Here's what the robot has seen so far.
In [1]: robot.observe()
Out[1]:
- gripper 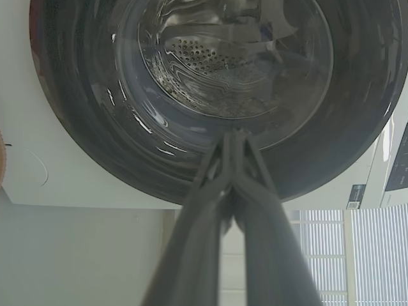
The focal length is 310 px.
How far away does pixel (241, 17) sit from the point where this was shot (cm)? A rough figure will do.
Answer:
Around 42 cm.
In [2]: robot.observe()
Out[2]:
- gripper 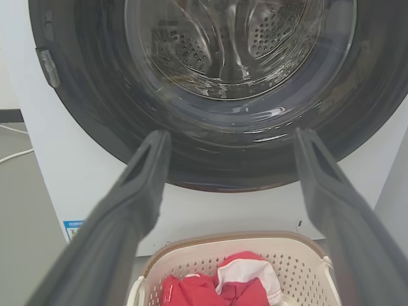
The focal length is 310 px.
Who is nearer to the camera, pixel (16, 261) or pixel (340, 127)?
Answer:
Pixel (340, 127).
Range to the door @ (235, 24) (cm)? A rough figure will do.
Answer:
Around 43 cm.
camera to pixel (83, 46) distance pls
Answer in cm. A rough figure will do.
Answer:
Around 38 cm.
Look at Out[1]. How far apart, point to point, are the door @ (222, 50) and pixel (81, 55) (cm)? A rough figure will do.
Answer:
Around 19 cm.
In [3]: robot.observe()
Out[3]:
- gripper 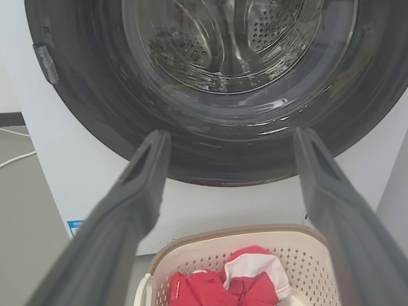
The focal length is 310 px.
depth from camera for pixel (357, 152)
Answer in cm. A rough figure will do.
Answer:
Around 53 cm.
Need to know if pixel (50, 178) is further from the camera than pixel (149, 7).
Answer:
Yes.
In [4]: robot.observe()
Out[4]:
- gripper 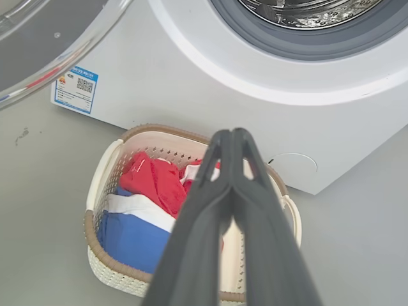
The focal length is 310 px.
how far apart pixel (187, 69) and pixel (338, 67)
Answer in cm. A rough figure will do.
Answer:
Around 25 cm.
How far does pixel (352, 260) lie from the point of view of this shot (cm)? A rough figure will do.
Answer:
Around 70 cm.
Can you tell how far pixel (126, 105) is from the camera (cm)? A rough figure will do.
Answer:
Around 59 cm.
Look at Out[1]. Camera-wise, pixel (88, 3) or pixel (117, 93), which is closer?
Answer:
Pixel (88, 3).
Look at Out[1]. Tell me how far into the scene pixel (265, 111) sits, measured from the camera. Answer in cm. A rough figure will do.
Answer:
Around 50 cm.
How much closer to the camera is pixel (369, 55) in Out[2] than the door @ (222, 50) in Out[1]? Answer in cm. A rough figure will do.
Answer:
8 cm.
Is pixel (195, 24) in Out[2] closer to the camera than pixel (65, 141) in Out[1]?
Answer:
Yes.
